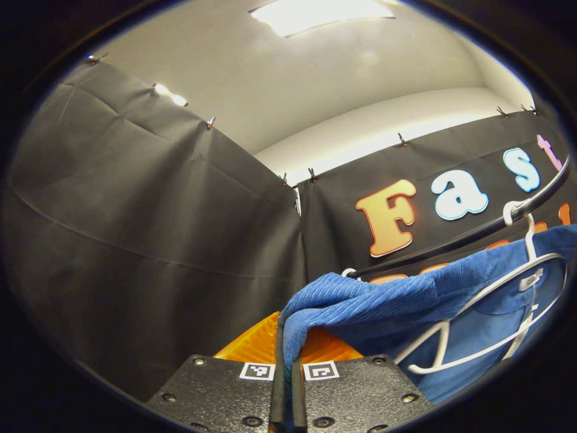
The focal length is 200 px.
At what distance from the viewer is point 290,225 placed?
94.0 cm

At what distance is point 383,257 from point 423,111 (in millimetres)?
1810

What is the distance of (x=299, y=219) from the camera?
103.0cm

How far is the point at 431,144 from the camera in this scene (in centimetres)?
66.3

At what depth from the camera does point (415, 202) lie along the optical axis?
2.081 feet

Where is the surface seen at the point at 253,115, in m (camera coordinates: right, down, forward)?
(-0.419, -1.358, 1.971)

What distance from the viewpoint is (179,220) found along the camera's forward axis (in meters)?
0.491

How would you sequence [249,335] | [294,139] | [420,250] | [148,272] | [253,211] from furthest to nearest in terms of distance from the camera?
[294,139] → [253,211] → [420,250] → [148,272] → [249,335]

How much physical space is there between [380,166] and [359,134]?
47.32 inches

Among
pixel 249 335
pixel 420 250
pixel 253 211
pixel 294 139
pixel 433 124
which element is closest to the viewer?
pixel 249 335

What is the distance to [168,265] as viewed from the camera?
1.357ft

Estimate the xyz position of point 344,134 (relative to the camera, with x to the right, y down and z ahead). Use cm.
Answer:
(61.7, -103.1, 188.4)

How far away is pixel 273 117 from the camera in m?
2.051

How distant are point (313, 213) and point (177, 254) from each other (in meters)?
0.717

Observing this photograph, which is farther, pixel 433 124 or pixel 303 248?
pixel 433 124

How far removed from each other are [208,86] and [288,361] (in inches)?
83.91

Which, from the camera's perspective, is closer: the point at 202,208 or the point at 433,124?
the point at 202,208

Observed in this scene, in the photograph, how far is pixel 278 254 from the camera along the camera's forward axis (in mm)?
786

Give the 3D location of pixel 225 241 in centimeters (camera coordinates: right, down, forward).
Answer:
(-21.0, 9.3, 60.6)

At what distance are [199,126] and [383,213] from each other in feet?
2.878

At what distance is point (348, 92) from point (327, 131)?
628 mm

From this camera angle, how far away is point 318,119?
7.061 feet
